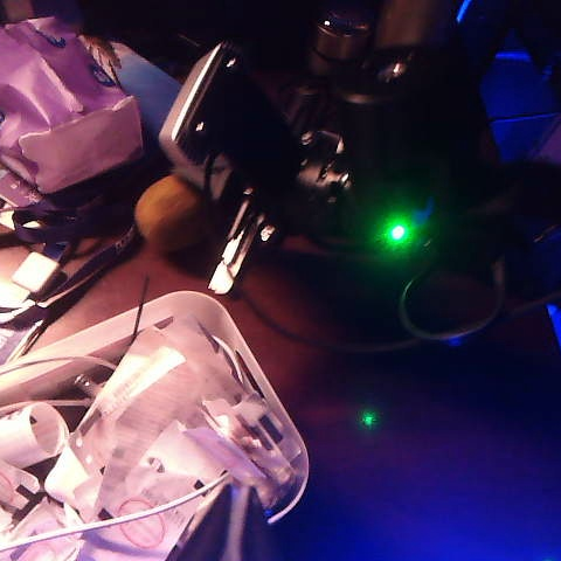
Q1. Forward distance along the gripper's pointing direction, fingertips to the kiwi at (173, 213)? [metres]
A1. About 0.327 metres.

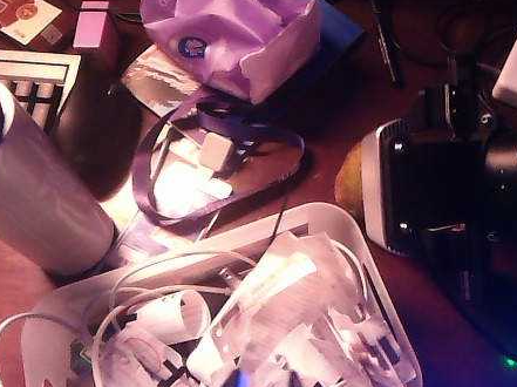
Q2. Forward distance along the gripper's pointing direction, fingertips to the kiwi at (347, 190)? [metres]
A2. About 0.288 metres.

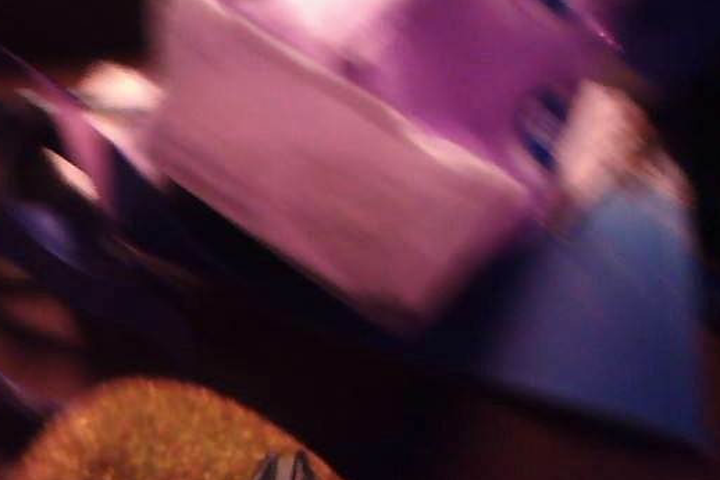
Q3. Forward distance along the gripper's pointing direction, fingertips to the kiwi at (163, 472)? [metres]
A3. About 0.011 metres.

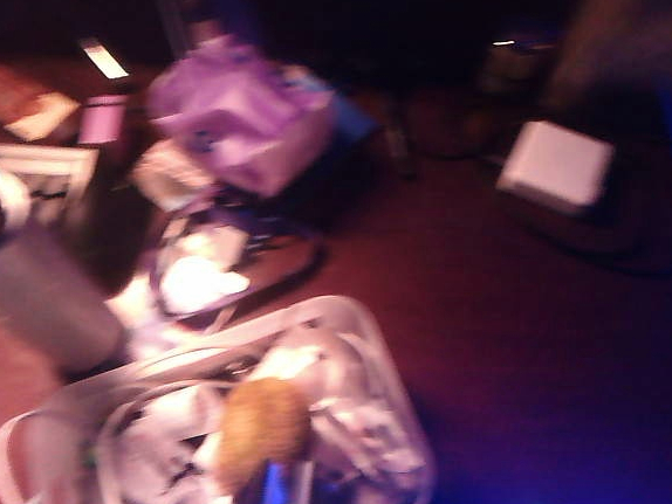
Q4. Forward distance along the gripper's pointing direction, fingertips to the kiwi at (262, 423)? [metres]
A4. About 0.148 metres.

